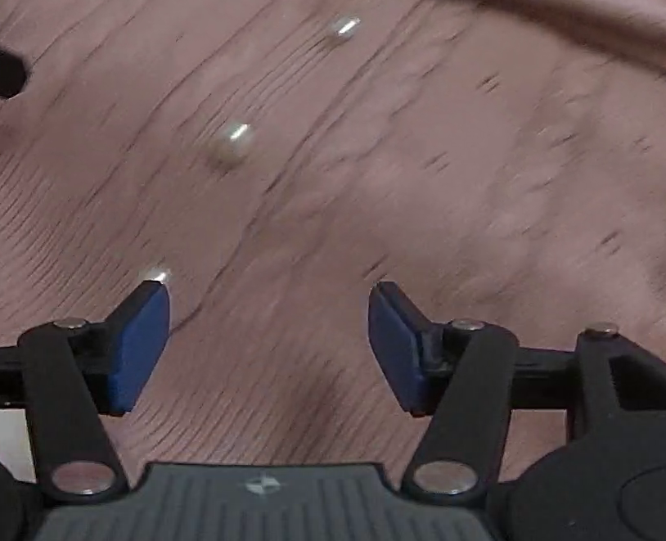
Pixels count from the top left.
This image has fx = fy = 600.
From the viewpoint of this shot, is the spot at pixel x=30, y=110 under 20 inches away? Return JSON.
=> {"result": true}
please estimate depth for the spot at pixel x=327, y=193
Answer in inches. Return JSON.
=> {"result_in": 8.5}
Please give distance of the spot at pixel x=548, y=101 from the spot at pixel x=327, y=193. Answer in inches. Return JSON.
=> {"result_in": 4.1}
